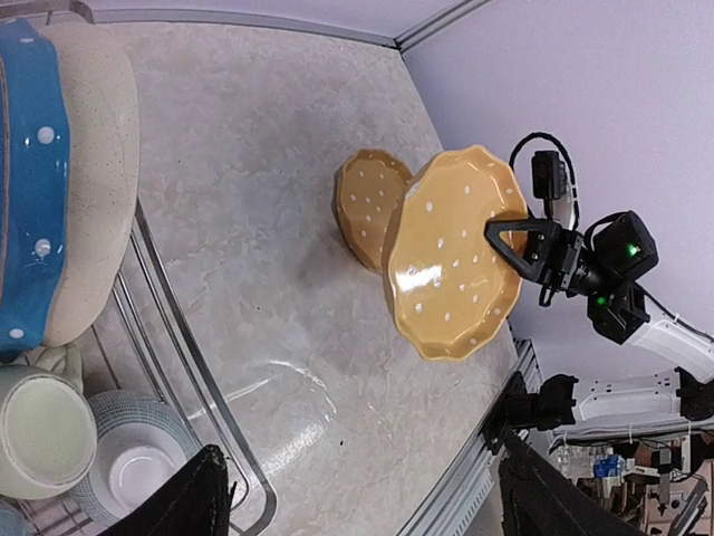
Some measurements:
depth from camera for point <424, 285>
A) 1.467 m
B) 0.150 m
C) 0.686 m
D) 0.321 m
D) 0.321 m

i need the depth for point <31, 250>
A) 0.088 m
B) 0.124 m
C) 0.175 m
B) 0.124 m

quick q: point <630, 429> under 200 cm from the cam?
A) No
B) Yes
B) Yes

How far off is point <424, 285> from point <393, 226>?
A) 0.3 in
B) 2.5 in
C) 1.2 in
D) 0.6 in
B) 2.5 in

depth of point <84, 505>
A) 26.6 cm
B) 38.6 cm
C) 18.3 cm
C) 18.3 cm

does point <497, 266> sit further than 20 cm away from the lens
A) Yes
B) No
A) Yes

